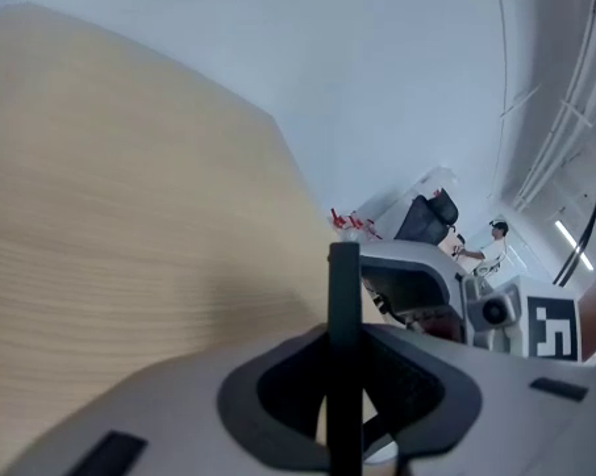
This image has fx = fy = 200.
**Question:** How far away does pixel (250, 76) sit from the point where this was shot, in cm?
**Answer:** 52.8 cm

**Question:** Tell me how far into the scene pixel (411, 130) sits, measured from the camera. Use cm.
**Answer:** 89.1 cm

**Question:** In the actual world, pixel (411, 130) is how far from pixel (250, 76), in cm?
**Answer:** 87.0 cm

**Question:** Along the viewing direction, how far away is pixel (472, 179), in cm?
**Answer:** 157.1 cm

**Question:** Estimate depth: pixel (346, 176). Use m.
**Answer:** 1.058 m

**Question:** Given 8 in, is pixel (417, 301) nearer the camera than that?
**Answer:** yes

